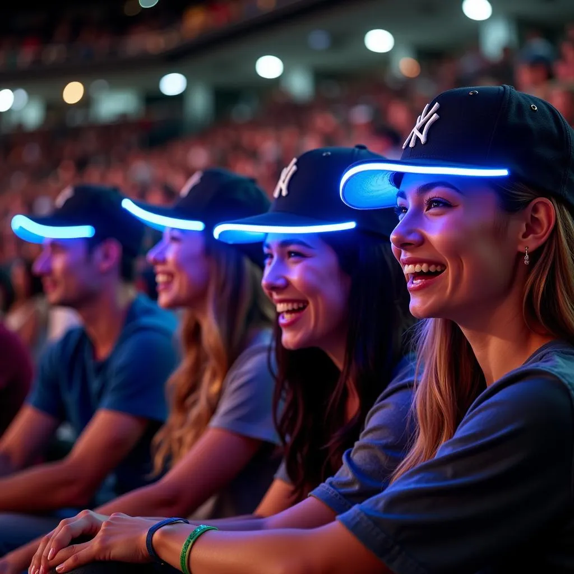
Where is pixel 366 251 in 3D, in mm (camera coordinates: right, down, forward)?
(206, -91, 2062)

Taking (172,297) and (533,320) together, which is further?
(172,297)

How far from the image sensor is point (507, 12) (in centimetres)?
1486

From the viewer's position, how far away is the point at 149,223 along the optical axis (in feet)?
9.36

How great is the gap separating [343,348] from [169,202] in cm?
405

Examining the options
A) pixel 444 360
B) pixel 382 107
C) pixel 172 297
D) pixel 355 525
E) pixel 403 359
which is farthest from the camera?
pixel 382 107

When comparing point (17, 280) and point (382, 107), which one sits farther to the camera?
point (382, 107)

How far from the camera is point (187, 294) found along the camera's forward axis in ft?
9.07

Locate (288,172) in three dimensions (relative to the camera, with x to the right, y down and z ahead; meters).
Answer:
(0.01, -0.32, 2.20)

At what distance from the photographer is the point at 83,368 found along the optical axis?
3.31m

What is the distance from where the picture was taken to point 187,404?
280cm

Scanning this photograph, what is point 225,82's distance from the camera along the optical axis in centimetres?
2281

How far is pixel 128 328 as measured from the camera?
3152 mm

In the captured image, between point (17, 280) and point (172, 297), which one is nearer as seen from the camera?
point (172, 297)

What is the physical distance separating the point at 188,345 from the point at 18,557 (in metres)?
1.02

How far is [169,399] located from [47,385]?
76 centimetres

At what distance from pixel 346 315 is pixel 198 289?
0.84 m

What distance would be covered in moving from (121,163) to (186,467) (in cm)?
1189

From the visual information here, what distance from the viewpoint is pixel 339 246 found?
2084 mm

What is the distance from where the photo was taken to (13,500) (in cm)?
266

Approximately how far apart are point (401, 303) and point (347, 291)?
0.14 meters

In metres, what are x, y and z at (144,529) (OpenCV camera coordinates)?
(-0.29, 0.50, 1.64)

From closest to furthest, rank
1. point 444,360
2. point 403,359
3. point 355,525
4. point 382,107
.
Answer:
1. point 355,525
2. point 444,360
3. point 403,359
4. point 382,107
